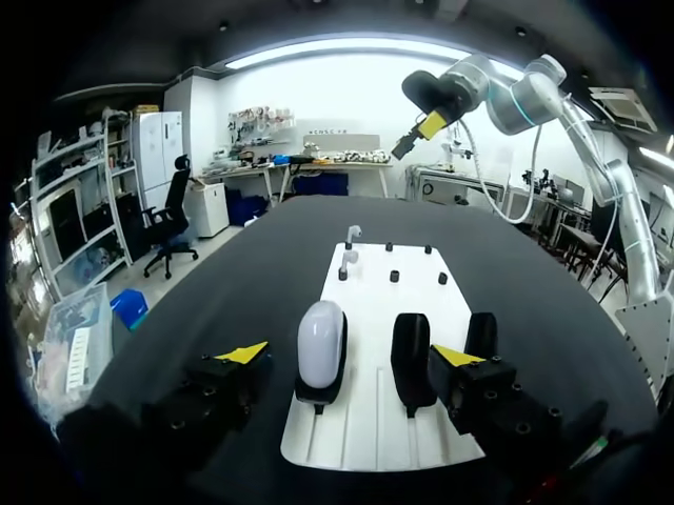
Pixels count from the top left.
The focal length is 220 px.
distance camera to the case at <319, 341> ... 11 centimetres
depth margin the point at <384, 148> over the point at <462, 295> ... 242 centimetres
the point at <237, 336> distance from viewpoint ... 19 centimetres
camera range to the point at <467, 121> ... 219 centimetres
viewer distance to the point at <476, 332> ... 14 centimetres
